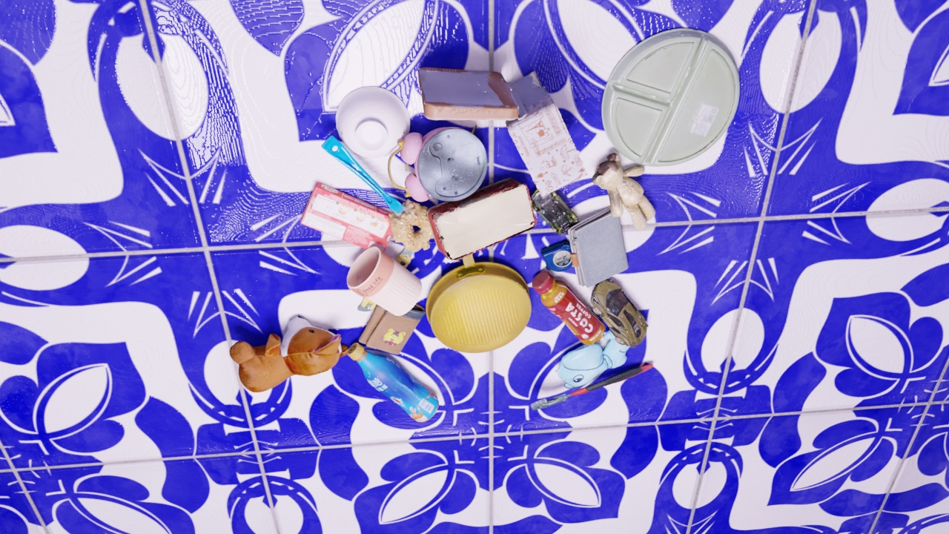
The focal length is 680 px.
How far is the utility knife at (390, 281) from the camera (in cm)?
123.8
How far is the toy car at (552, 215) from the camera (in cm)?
118.2
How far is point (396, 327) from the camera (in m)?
1.268
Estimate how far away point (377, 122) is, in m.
1.032
